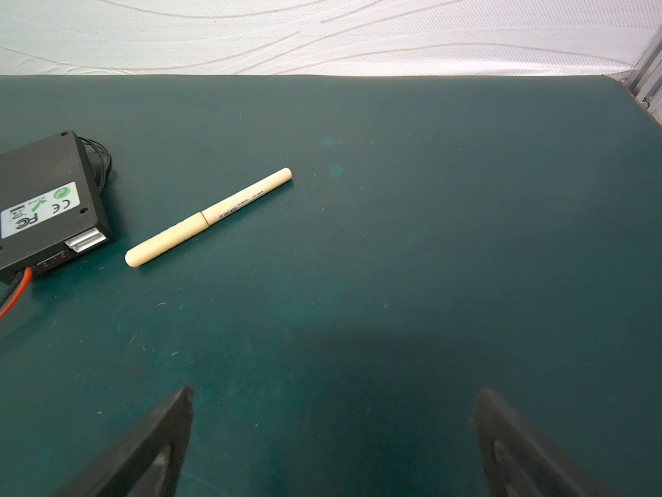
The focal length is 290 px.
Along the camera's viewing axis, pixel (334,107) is 32.0 centimeters out.
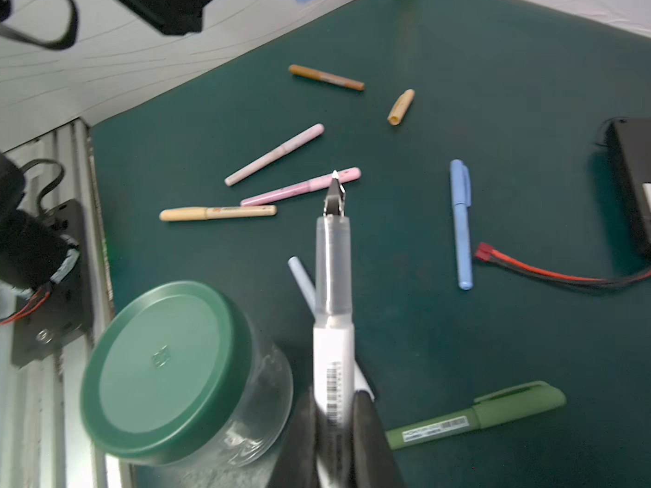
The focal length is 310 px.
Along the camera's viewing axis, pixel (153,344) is 17.0 centimeters out.
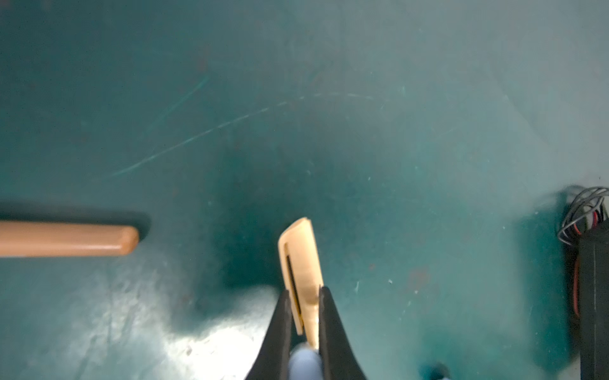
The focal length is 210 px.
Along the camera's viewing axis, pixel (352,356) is 6.3 centimeters out.
